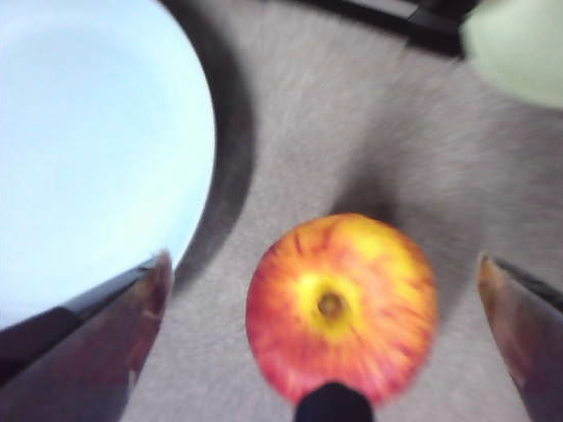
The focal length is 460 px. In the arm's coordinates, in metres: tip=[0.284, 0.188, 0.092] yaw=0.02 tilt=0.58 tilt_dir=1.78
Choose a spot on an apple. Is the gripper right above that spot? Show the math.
Apple: pixel (343, 305)
Going straight down, the gripper lands at: (333, 266)
Offset right in the picture ≈ 0.004 m
Offset up in the picture ≈ -0.013 m
Picture right, in the arm's axes = (cos(yaw), sin(yaw)) = (cos(0.02), sin(0.02)) = (1.000, 0.020)
Picture up, in the arm's axes = (-sin(yaw), cos(yaw)) = (-0.020, 1.000)
Move = offset right · picture right + offset up · picture up = 0.004 · (1.000, 0.020) + (-0.013) · (-0.020, 1.000) = (0.004, -0.013) m
Target = tip + move = (0.284, 0.188) + (0.004, -0.013) = (0.288, 0.175) m
Distance to move = √(0.004² + (-0.013)²) = 0.014 m
Lined up (within 0.02 m)? 0.014 < 0.02, so yes
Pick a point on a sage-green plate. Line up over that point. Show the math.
Sage-green plate: pixel (562, 22)
Going straight down, the gripper lands at: (333, 266)
Offset right in the picture ≈ 0.088 m
Offset up in the picture ≈ 0.095 m
Picture right, in the arm's axes = (cos(yaw), sin(yaw)) = (cos(0.02), sin(0.02)) = (1.000, 0.020)
Picture up, in the arm's axes = (-sin(yaw), cos(yaw)) = (-0.020, 1.000)
Move = offset right · picture right + offset up · picture up = 0.088 · (1.000, 0.020) + 0.095 · (-0.020, 1.000) = (0.086, 0.097) m
Target = tip + move = (0.284, 0.188) + (0.086, 0.097) = (0.370, 0.285) m
Distance to move = √(0.086² + 0.097²) = 0.130 m
Lined up before moving (within 0.02 m)? 0.130 ≥ 0.02, so no
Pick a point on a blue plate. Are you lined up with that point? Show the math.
Blue plate: pixel (85, 137)
Going straight down, the gripper lands at: (333, 266)
Offset right in the picture ≈ -0.135 m
Offset up in the picture ≈ 0.065 m
Picture right, in the arm's axes = (cos(yaw), sin(yaw)) = (cos(0.02), sin(0.02)) = (1.000, 0.020)
Picture up, in the arm's axes = (-sin(yaw), cos(yaw)) = (-0.020, 1.000)
Move = offset right · picture right + offset up · picture up = -0.135 · (1.000, 0.020) + 0.065 · (-0.020, 1.000) = (-0.136, 0.062) m
Target = tip + move = (0.284, 0.188) + (-0.136, 0.062) = (0.148, 0.250) m
Distance to move = √((-0.136)² + 0.062²) = 0.149 m
Lined up (within 0.02 m)? 0.149 ≥ 0.02, so no
